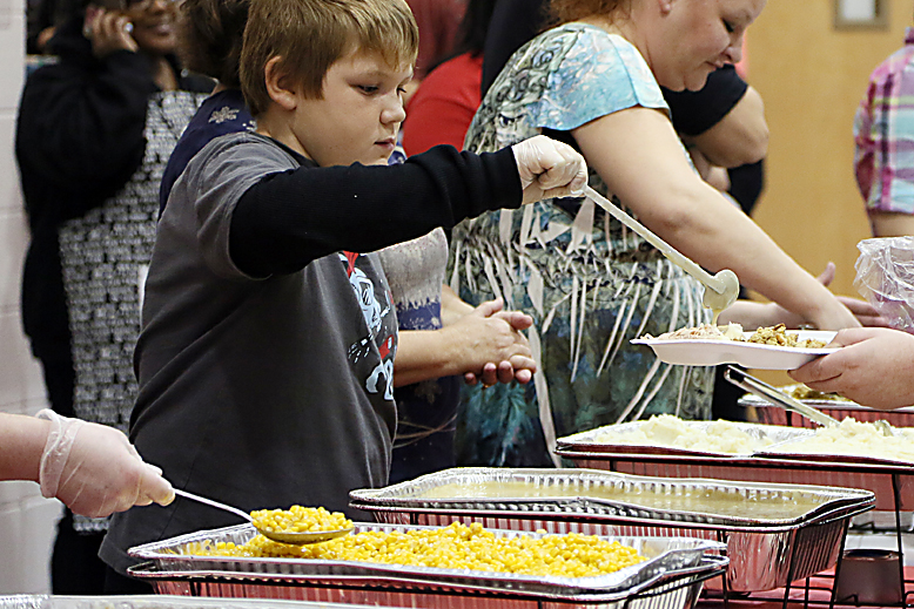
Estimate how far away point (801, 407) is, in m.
4.342
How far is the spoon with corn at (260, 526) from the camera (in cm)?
383.7
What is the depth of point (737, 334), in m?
4.168
